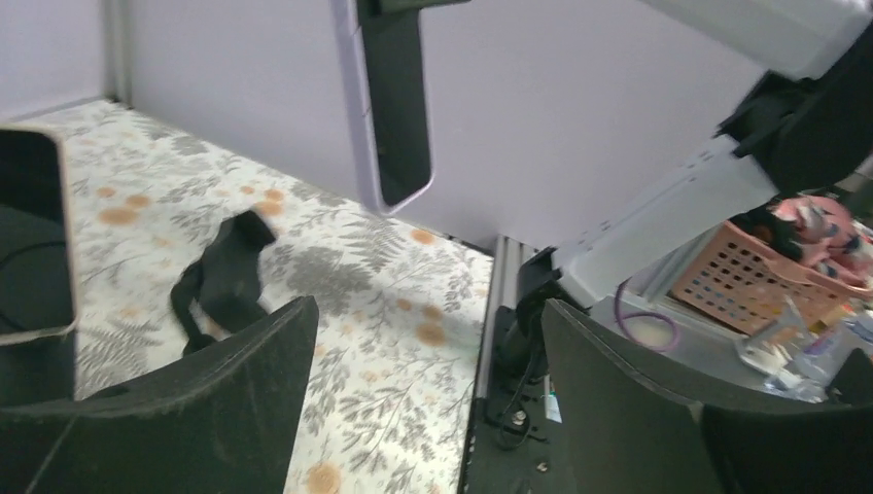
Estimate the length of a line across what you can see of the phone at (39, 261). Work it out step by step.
Actual size ≈ 14.8 cm
Endpoints: (39, 131), (39, 338)
Size in pixels = 338 − 131 = 207 px
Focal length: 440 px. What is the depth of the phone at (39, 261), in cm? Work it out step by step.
Distance from the camera = focal length × actual size / size in pixels = 440 × 14.8 / 207 = 31.5 cm
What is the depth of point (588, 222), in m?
0.783
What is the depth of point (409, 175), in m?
0.252
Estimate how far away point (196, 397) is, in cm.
7.5
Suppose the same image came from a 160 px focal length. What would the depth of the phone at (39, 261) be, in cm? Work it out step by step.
Distance from the camera = focal length × actual size / size in pixels = 160 × 14.8 / 207 = 11.4 cm
